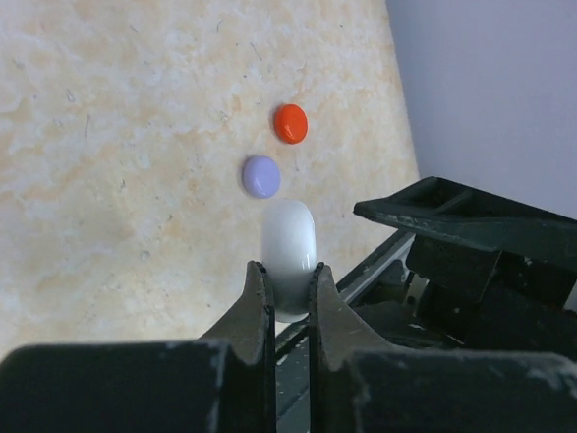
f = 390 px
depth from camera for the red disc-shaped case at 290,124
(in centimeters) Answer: 47.5 cm.
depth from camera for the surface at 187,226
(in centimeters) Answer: 38.7 cm.
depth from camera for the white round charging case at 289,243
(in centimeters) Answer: 13.3 cm.
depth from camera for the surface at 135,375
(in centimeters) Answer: 3.2 cm.
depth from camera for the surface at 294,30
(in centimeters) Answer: 51.4 cm.
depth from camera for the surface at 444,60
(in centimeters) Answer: 72.0 cm.
